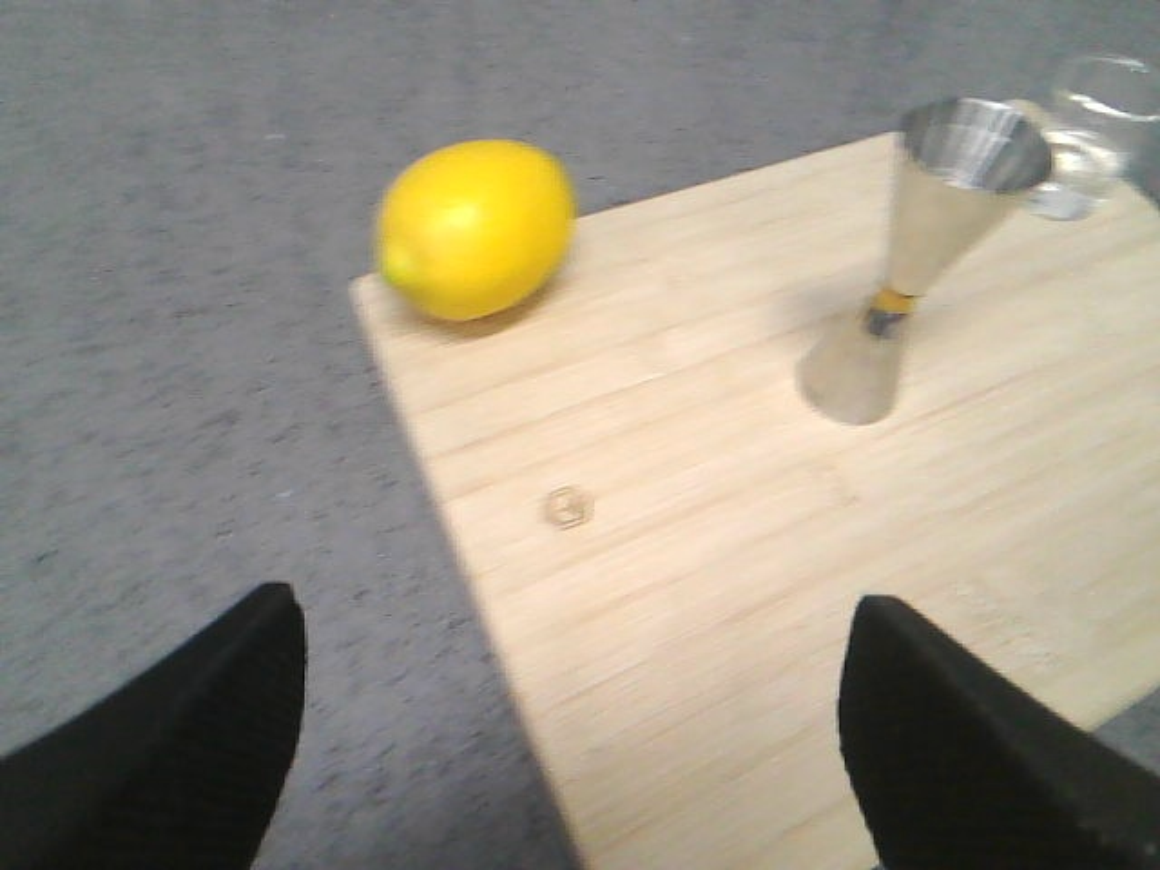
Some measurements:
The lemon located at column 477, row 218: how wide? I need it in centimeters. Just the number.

7.2

